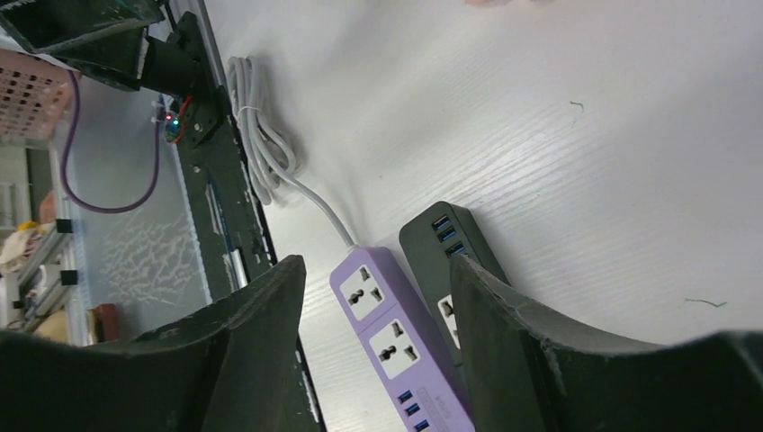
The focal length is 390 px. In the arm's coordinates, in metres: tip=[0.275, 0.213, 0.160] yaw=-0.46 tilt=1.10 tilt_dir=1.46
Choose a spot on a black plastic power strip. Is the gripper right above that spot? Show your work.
Black plastic power strip: at (441, 234)
Going straight down, the gripper lands at: (498, 259)
Gap right in the picture ≈ -0.030 m
Gap up in the picture ≈ 0.018 m
Picture right, in the arm's axes = (cos(yaw), sin(yaw)) = (cos(-0.46), sin(-0.46)) = (0.896, -0.444)
Picture up, in the arm's axes = (-sin(yaw), cos(yaw)) = (0.444, 0.896)
Move = gap right * picture right + gap up * picture up = -0.030 * (0.896, -0.444) + 0.018 * (0.444, 0.896) = (-0.019, 0.029) m
Goal = tip + move = (0.275, 0.213) + (-0.019, 0.029) = (0.256, 0.242) m
Distance to move = sqrt((-0.019)^2 + 0.029^2) = 0.035 m
Lined up (within 0.02 m)? 0.035 >= 0.02, so no
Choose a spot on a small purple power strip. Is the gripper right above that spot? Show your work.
Small purple power strip: at (382, 305)
Going straight down, the gripper lands at: (498, 259)
Gap right in the picture ≈ -0.079 m
Gap up in the picture ≈ -0.034 m
Picture right, in the arm's axes = (cos(yaw), sin(yaw)) = (cos(-0.46), sin(-0.46)) = (0.896, -0.444)
Picture up, in the arm's axes = (-sin(yaw), cos(yaw)) = (0.444, 0.896)
Move = gap right * picture right + gap up * picture up = -0.079 * (0.896, -0.444) + (-0.034) * (0.444, 0.896) = (-0.086, 0.005) m
Goal = tip + move = (0.275, 0.213) + (-0.086, 0.005) = (0.189, 0.218) m
Distance to move = sqrt((-0.086)^2 + 0.005^2) = 0.086 m
Lined up (within 0.02 m)? 0.086 >= 0.02, so no
